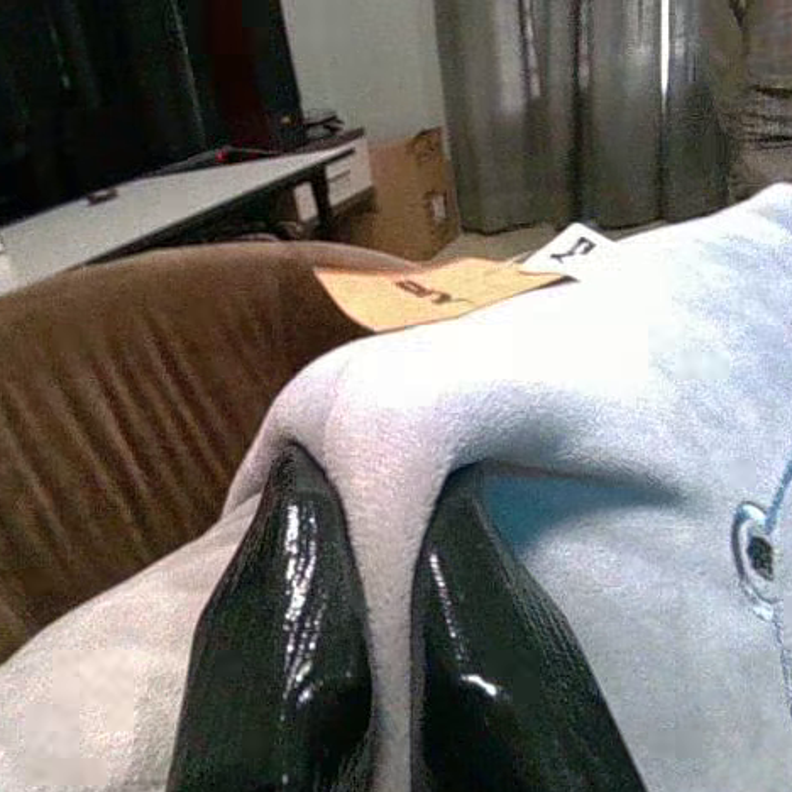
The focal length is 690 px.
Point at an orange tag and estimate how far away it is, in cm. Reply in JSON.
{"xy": [381, 300], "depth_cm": 16.7}
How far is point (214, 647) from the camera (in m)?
0.067
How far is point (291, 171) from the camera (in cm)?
123.8
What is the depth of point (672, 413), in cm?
11.8
